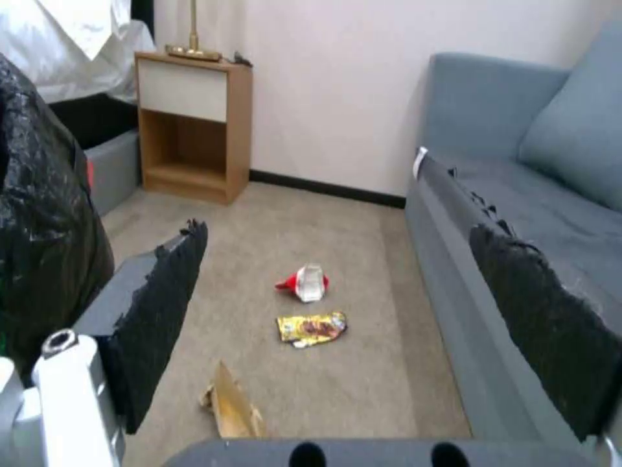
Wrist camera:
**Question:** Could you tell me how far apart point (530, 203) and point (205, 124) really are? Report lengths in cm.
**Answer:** Just about 139 cm.

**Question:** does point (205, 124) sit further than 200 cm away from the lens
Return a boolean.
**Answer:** false

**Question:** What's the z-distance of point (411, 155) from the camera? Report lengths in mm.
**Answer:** Roughly 1574 mm.

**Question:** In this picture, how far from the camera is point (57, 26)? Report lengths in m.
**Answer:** 0.93 m, roughly.

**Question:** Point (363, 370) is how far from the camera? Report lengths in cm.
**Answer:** The camera is 76 cm from point (363, 370).

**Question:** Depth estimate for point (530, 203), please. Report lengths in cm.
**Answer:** That's 78 cm.

